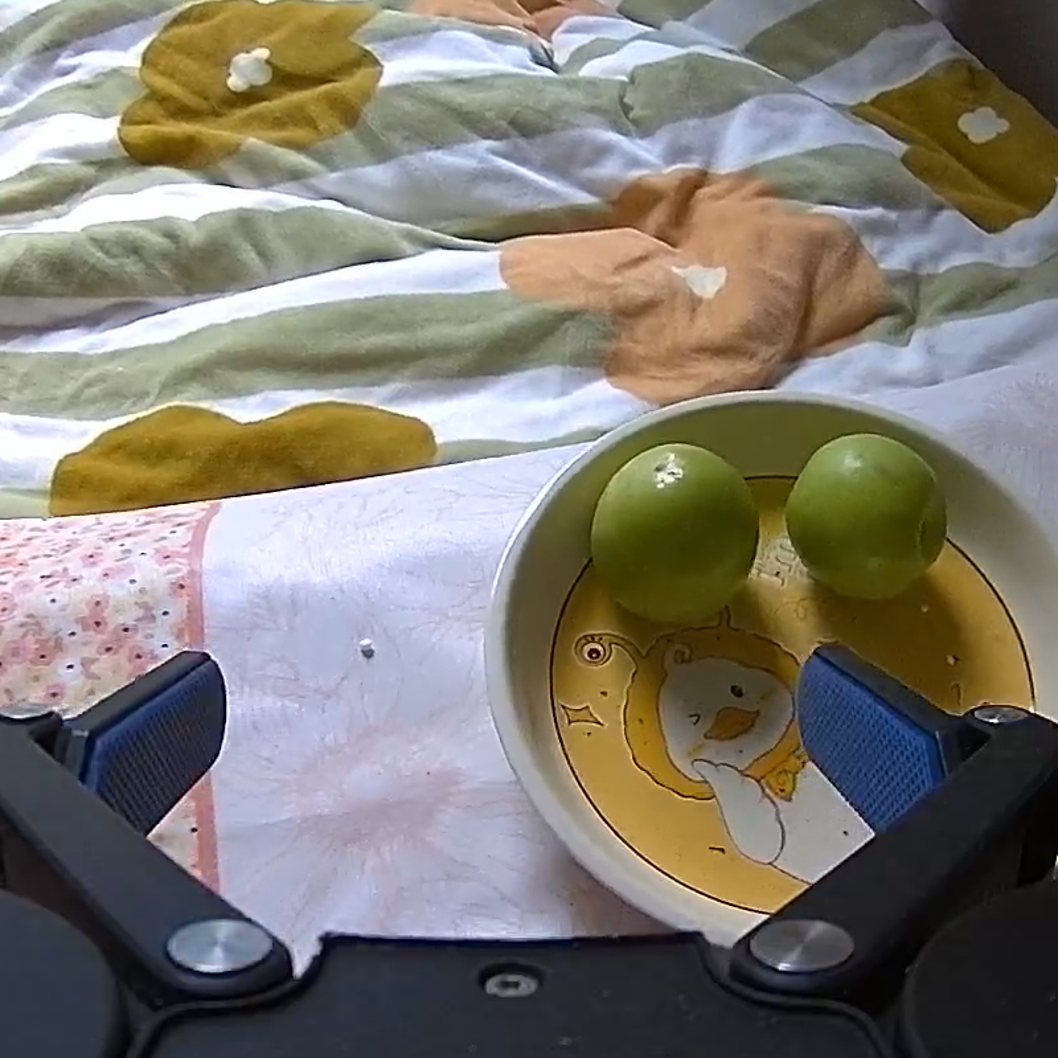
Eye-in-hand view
Width of the green fruit near x=676, y=527 please. Roughly is fine.
~2 in
Estimate the camera's range to the plate. Roughly is fine.
~11 in
